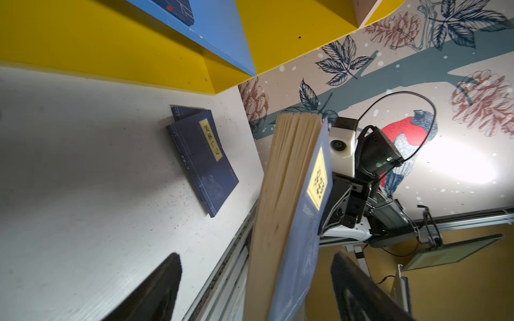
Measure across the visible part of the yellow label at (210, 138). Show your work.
Physical size ≈ 9.2 cm
Edge pixels: (202, 120), (219, 158)
Size in the image = √((219 − 202)² + (158 − 120)²) = 42 px
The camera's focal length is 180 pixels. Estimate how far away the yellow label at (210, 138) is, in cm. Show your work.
Distance from the camera = focal length × physical size / size in the image = 180 × 9.2 / 42 = 39.4 cm
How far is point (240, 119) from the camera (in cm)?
70.1
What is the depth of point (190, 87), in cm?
41.9
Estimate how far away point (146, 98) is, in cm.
30.5
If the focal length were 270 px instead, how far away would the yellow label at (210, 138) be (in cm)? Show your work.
Distance from the camera = focal length × physical size / size in the image = 270 × 9.2 / 42 = 59.1 cm
